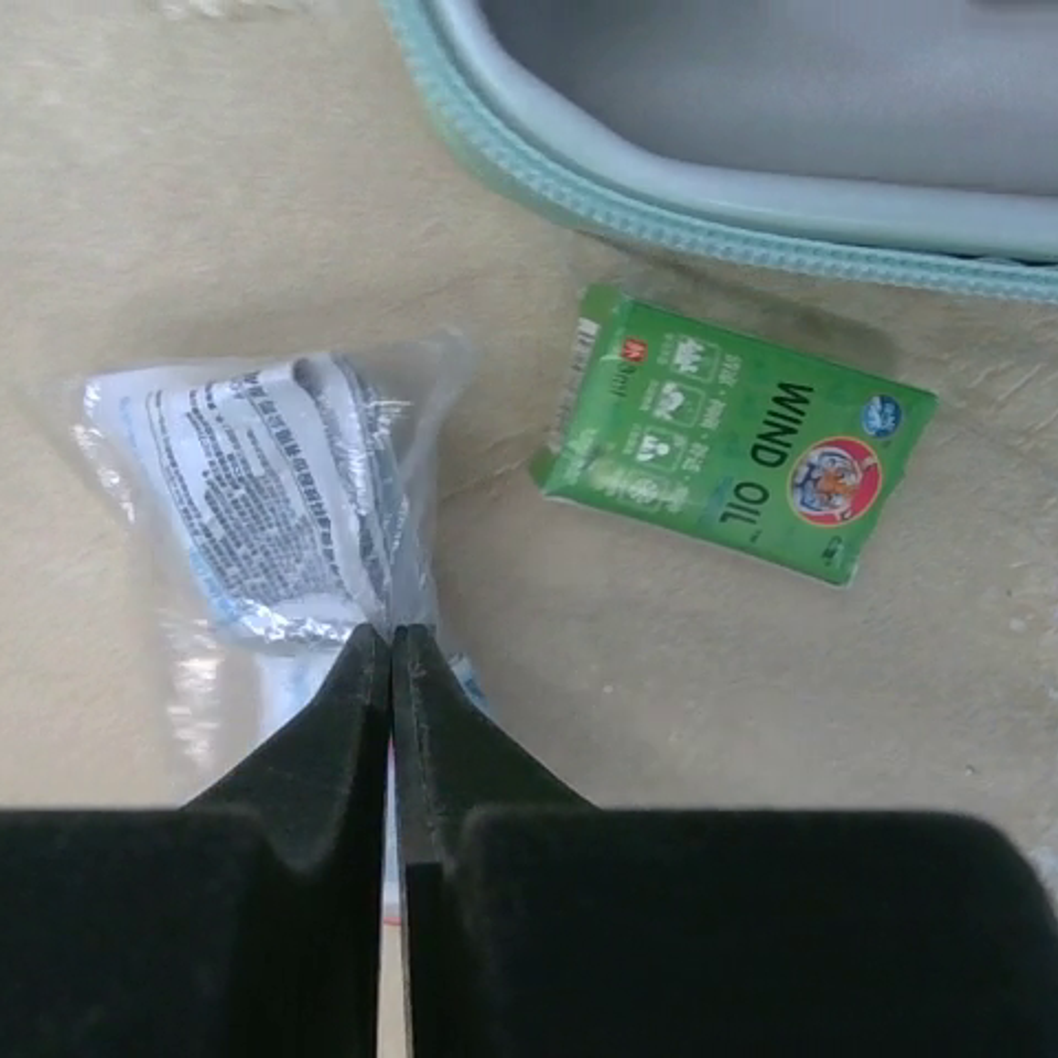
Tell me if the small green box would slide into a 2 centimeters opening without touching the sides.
nope

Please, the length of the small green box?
It's 5.5 centimeters long.

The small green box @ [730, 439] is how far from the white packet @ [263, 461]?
Close to 7.5 centimeters.

